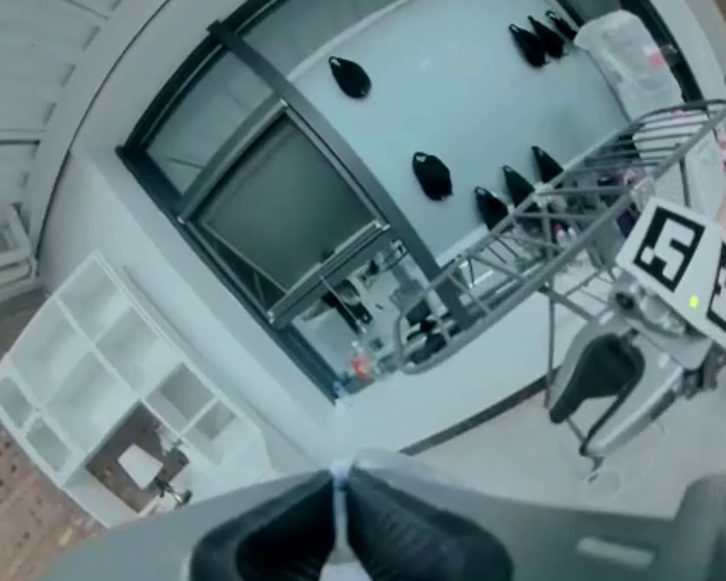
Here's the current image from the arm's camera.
1. Find the distance between the spot at pixel <147, 135> and the spot at pixel <287, 244>.
Options: 16.9 feet | 3.9 feet | 35.1 feet | 8.1 feet
3.9 feet
2. How far back from the lens is the spot at pixel <420, 140>?
Options: 4.1 feet | 2.6 feet | 1.7 feet | 6.3 feet
4.1 feet
3. Of the spot at pixel <512, 254> and the spot at pixel <213, 389>, which sits deeper in the scene?
Options: the spot at pixel <213, 389> | the spot at pixel <512, 254>
the spot at pixel <512, 254>
4. I want to know how far the spot at pixel <147, 135> is from the camera.
Options: 2.0 feet | 4.1 feet
4.1 feet
5. Estimate the camera's range to the spot at pixel <377, 299>.
Options: 10.7 feet | 5.3 feet
5.3 feet
6. Give an estimate of the distance between the spot at pixel <213, 389> and the spot at pixel <244, 234>.
Options: 3.0 feet | 5.6 feet
3.0 feet
7. Given 10 feet, is the spot at pixel <244, 234> nearer the camera than that?
Options: Yes | No
Yes
